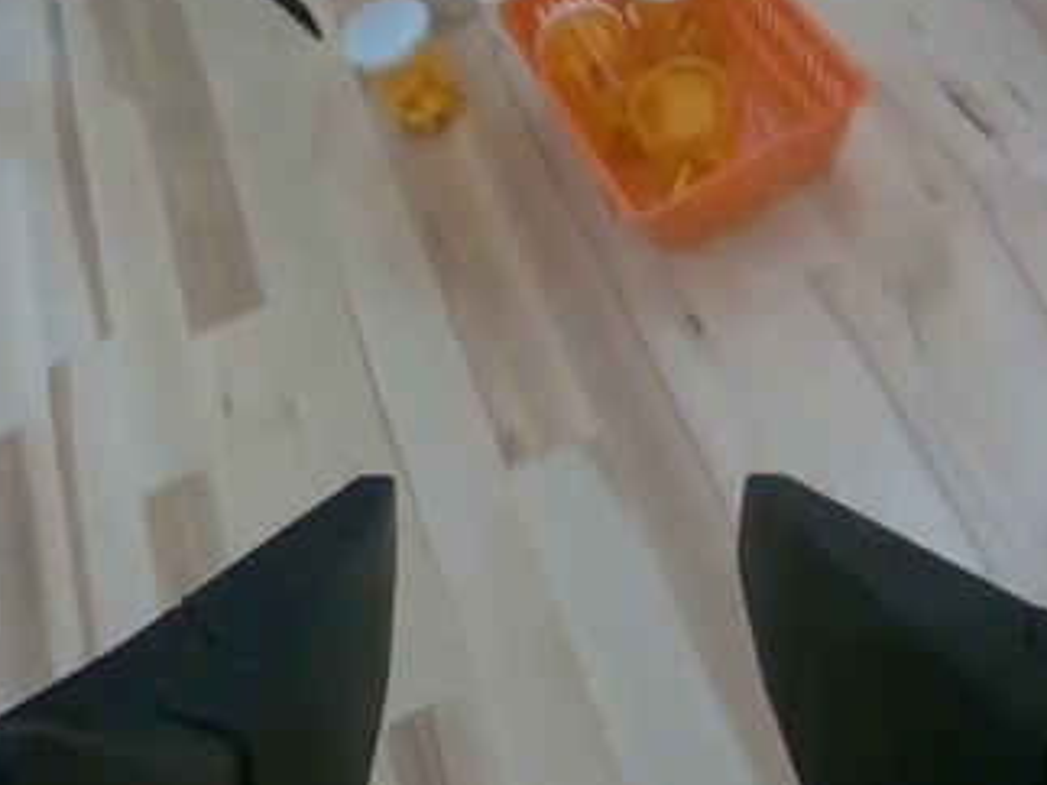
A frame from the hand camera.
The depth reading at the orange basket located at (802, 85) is 47.6cm.
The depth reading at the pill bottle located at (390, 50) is 50.9cm.
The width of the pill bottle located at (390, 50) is 3.9cm.
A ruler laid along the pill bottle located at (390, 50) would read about 7.5cm.
